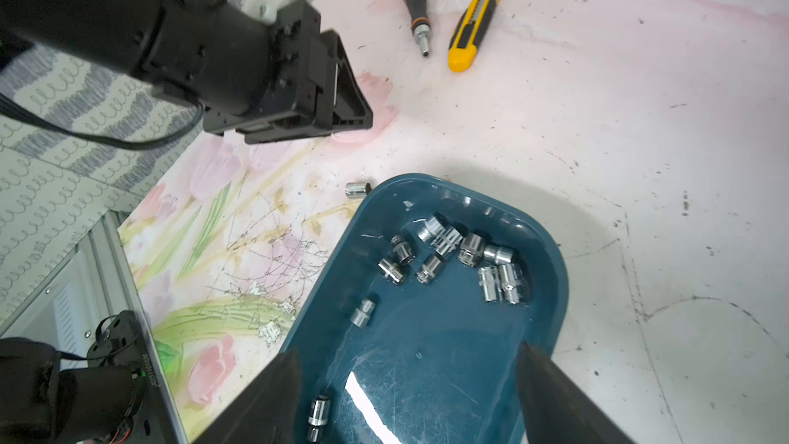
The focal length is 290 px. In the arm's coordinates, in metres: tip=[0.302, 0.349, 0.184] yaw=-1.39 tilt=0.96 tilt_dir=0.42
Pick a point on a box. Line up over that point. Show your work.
Box: at (443, 373)
Going straight down, the gripper lands at: (470, 359)
Offset right in the image ≈ -0.022 m
Offset up in the image ≈ -0.010 m
Image right, in the arm's axes = (cos(yaw), sin(yaw)) = (cos(-1.39), sin(-1.39)) = (0.180, -0.984)
Image up, in the arm's axes = (-sin(yaw), cos(yaw)) = (0.984, 0.180)
Move = offset right × image right + offset up × image up = -0.022 × (0.180, -0.984) + (-0.010) × (0.984, 0.180) = (-0.014, 0.020) m
Goal = tip + move = (0.302, 0.349) + (-0.014, 0.020) = (0.288, 0.369) m
Length of the move = √((-0.014)² + 0.020²) = 0.024 m
Lined up before moving (within 0.02 m)? 0.024 ≥ 0.02, so no
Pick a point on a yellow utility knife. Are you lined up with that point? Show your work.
Yellow utility knife: at (476, 15)
Going straight down, the gripper lands at: (470, 359)
Offset right in the image ≈ 0.043 m
Offset up in the image ≈ 0.346 m
Image right, in the arm's axes = (cos(yaw), sin(yaw)) = (cos(-1.39), sin(-1.39)) = (0.180, -0.984)
Image up, in the arm's axes = (-sin(yaw), cos(yaw)) = (0.984, 0.180)
Move = offset right × image right + offset up × image up = 0.043 × (0.180, -0.984) + 0.346 × (0.984, 0.180) = (0.348, 0.020) m
Goal = tip + move = (0.302, 0.349) + (0.348, 0.020) = (0.650, 0.369) m
Length of the move = √(0.348² + 0.020²) = 0.349 m
Lined up (within 0.02 m)? 0.349 ≥ 0.02, so no
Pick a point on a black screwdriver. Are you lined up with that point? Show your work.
Black screwdriver: at (414, 7)
Going straight down, the gripper lands at: (470, 359)
Offset right in the image ≈ -0.033 m
Offset up in the image ≈ 0.384 m
Image right, in the arm's axes = (cos(yaw), sin(yaw)) = (cos(-1.39), sin(-1.39)) = (0.180, -0.984)
Image up, in the arm's axes = (-sin(yaw), cos(yaw)) = (0.984, 0.180)
Move = offset right × image right + offset up × image up = -0.033 × (0.180, -0.984) + 0.384 × (0.984, 0.180) = (0.372, 0.102) m
Goal = tip + move = (0.302, 0.349) + (0.372, 0.102) = (0.674, 0.451) m
Length of the move = √(0.372² + 0.102²) = 0.386 m
Lined up (within 0.02 m)? 0.386 ≥ 0.02, so no
